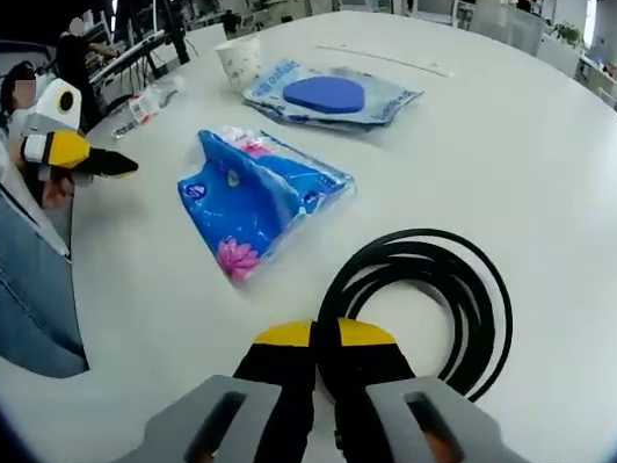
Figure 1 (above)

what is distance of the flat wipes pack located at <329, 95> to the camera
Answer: Roughly 24.6 centimeters from the viewpoint.
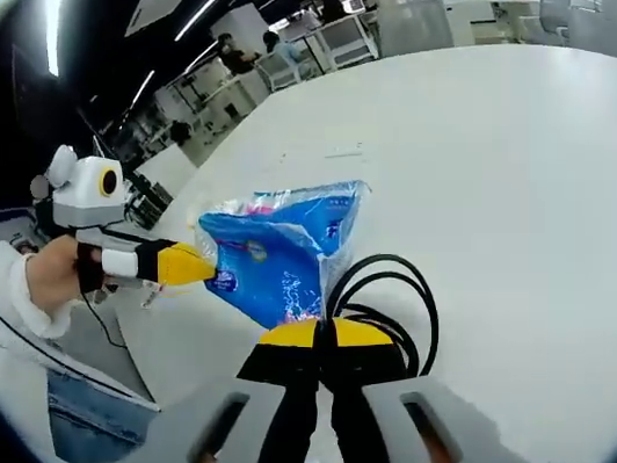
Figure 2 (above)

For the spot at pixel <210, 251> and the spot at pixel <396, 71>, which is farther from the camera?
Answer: The spot at pixel <396, 71> is more distant.
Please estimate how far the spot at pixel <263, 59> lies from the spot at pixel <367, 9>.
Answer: Roughly 153.0 centimeters in a straight line.
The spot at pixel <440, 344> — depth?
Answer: 18.2 centimeters, roughly.
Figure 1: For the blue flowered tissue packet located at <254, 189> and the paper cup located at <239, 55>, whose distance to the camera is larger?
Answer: The paper cup is the farther one.
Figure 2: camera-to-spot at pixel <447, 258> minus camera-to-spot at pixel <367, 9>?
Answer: Just about -187.9 centimeters.
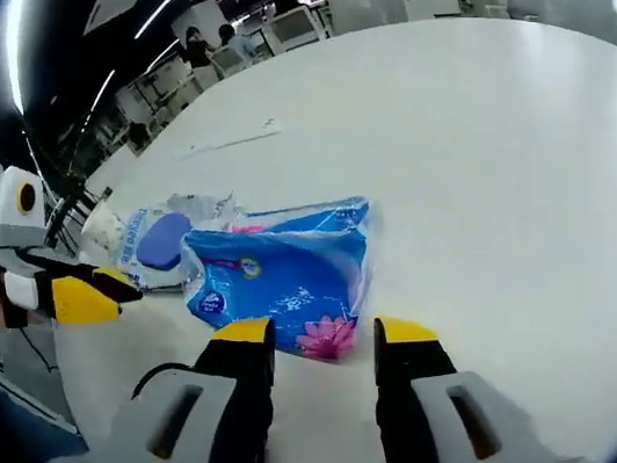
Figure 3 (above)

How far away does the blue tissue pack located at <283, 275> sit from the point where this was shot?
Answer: Approximately 15.5 centimeters.
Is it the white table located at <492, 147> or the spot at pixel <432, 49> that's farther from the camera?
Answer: That's the spot at pixel <432, 49>.
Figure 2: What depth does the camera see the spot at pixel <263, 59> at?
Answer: Roughly 247.2 centimeters.
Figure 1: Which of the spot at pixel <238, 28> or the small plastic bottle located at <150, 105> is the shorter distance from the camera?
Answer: The small plastic bottle located at <150, 105>, I think.
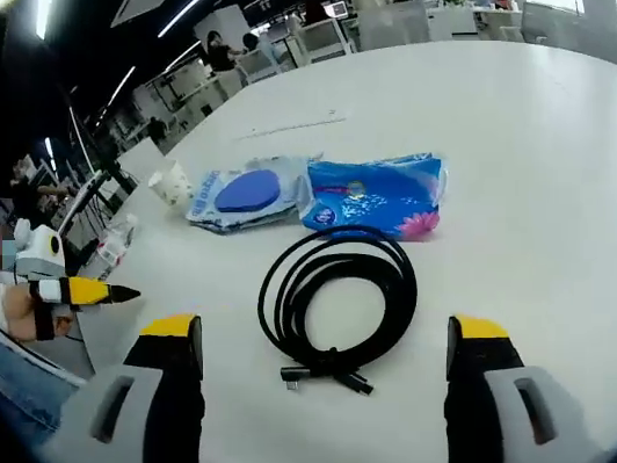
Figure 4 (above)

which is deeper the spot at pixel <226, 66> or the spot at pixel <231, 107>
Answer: My answer is the spot at pixel <226, 66>.
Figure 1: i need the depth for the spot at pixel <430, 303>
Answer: Roughly 12.7 centimeters from the viewpoint.
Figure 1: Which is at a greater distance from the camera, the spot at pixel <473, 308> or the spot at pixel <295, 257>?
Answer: That would be the spot at pixel <295, 257>.
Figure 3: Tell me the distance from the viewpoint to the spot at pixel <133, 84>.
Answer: That's 370.8 centimeters.
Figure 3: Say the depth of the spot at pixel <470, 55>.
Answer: It's about 25.2 centimeters away.
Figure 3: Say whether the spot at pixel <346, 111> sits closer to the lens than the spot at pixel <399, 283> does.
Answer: No.
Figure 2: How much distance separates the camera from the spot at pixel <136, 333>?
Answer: Its depth is about 42.7 centimeters.
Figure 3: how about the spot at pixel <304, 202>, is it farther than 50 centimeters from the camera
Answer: No.
